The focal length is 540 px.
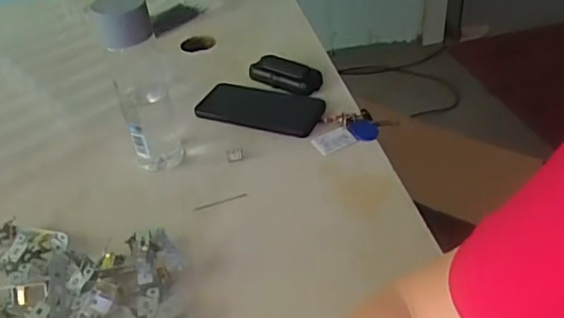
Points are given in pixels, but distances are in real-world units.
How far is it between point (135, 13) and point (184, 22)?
440mm

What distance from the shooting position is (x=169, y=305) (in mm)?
461

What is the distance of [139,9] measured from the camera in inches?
20.55

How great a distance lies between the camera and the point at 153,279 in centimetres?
50.8

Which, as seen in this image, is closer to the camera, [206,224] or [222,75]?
[206,224]

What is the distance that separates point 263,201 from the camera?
0.583 metres

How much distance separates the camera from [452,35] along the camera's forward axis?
254.6 centimetres

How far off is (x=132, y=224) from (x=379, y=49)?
7.598 ft

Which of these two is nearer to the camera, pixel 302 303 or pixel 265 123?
pixel 302 303

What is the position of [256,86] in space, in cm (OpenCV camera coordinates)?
(-3.7, -10.4, 77.0)

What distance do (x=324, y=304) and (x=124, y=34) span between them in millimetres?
318

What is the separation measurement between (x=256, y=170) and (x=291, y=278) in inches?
6.19

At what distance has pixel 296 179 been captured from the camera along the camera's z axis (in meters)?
0.594

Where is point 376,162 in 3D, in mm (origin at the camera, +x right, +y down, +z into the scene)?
(110, 4, 623)

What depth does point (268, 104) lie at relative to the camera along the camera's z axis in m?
0.745

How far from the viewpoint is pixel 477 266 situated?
12.69 inches

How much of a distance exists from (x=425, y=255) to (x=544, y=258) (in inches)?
9.55

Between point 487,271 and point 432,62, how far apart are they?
235.0 centimetres

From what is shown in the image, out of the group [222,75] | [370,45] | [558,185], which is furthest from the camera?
[370,45]

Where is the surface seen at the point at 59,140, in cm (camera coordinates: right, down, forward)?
(-28.0, -2.3, 67.7)

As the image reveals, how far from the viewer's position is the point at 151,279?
0.495m

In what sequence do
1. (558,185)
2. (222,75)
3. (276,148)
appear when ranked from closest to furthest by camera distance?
(558,185), (276,148), (222,75)

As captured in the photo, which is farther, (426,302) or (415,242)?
(415,242)
